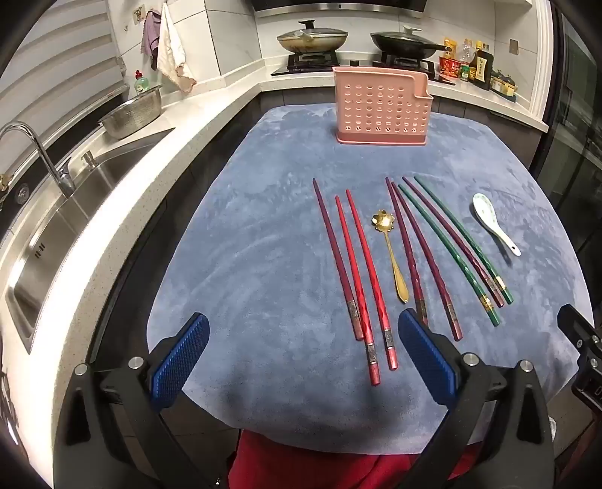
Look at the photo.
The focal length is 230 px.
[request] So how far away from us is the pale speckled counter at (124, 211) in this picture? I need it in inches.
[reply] That's 10.3in.
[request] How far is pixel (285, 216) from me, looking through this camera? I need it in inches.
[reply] It's 12.0in away.
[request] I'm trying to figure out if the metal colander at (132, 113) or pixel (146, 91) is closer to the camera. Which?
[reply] That's the metal colander at (132, 113).
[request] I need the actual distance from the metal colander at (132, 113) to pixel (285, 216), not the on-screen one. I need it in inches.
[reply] Close to 26.8in.
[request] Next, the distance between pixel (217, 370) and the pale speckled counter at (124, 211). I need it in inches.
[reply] 9.9in or so.
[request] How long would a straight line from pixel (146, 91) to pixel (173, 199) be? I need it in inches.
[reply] Around 27.1in, point to point.
